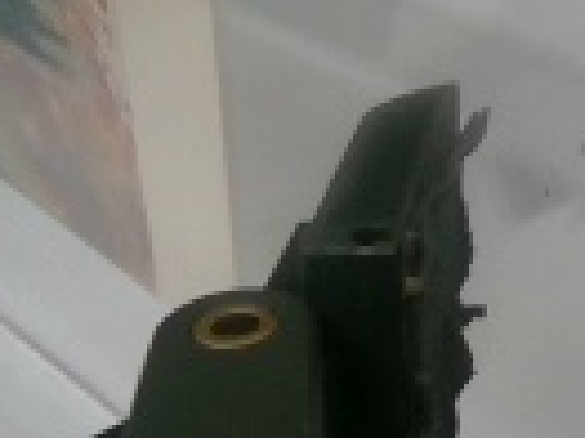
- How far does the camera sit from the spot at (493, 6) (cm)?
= 8.7
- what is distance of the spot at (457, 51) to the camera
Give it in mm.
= 92
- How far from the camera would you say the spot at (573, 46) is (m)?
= 0.083
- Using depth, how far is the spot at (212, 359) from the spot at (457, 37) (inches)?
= 1.6
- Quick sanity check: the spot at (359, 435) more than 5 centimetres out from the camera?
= Yes
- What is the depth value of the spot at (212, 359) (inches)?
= 2.8
